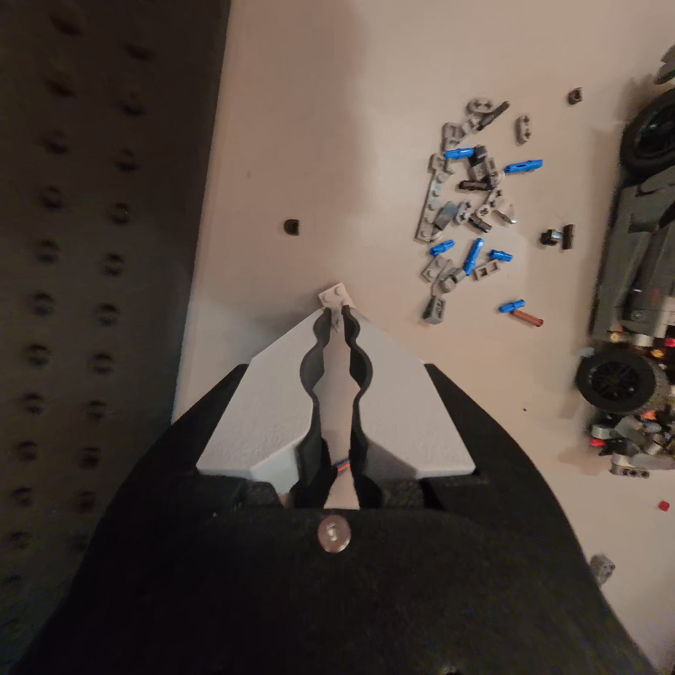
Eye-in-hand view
Prompt: Which object has the greater depth, the surface at 492,447 or the surface at 337,479?
A) the surface at 337,479
B) the surface at 492,447
Response: A) the surface at 337,479

Prompt: How far is the surface at 154,441 away from the surface at 337,479?
A) 0.11 m
B) 0.20 m
C) 0.37 m
D) 0.70 m
Response: A) 0.11 m

Prompt: Distance from camera to the surface at 644,239 minus distance to the surface at 154,441: what is it? Round it.
Response: 0.04 m

Prompt: Is the surface at 394,480 located more distant from the camera compared to the surface at 162,398?
A) Yes
B) No
Response: B) No

Prompt: What's the distance to the surface at 632,56 from the camera position?
A) 0.18 m
B) 0.39 m
Response: A) 0.18 m

Prompt: How far apart, point to point, are the surface at 632,56 and the surface at 644,239?
A) 0.06 m
B) 0.03 m
C) 0.26 m
D) 0.12 m
Response: D) 0.12 m

